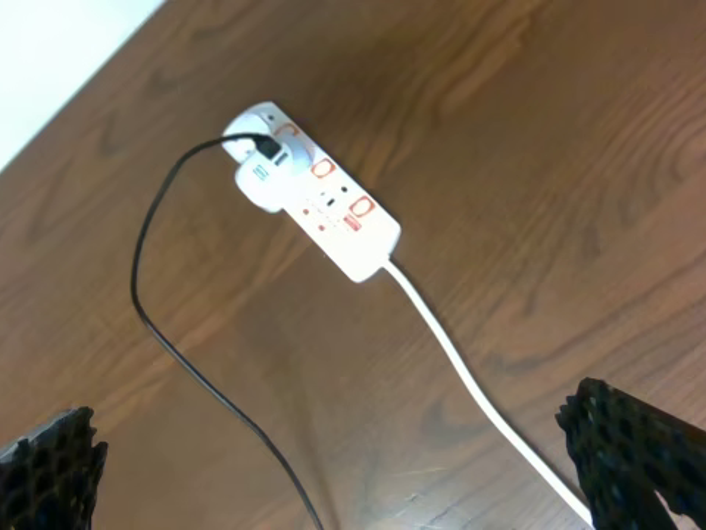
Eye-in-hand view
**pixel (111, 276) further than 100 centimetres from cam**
No.

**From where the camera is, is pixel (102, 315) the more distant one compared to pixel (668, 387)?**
Yes.

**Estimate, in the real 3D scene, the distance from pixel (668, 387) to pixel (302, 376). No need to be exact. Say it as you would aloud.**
Twenty-nine centimetres.

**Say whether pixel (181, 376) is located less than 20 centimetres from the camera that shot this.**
No.

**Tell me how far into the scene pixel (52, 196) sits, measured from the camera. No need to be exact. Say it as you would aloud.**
Fifty-three centimetres.

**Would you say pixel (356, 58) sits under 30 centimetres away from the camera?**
No.

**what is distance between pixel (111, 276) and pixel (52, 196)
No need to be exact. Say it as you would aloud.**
Thirteen centimetres.

